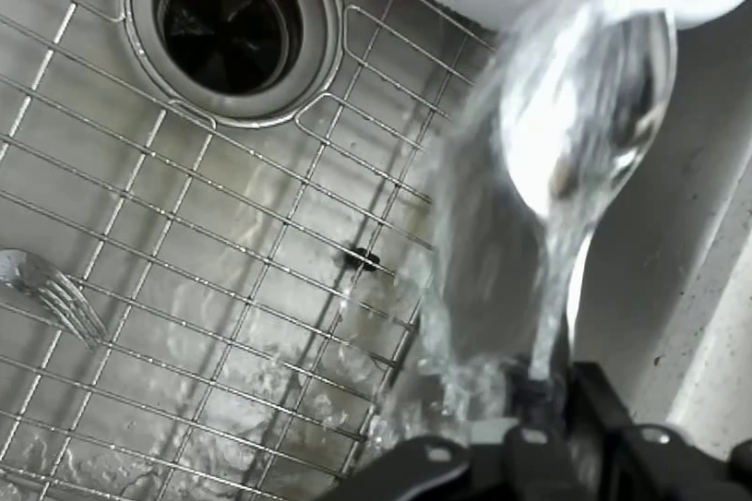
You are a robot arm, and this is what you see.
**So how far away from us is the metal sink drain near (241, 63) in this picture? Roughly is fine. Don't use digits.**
Forty-one centimetres

